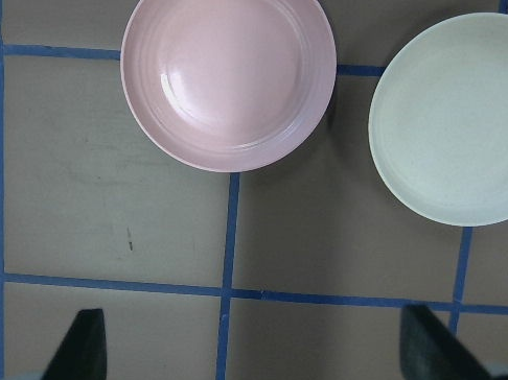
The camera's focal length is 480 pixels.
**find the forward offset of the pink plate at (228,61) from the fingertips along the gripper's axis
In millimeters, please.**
The pink plate at (228,61) is 328 mm ahead.

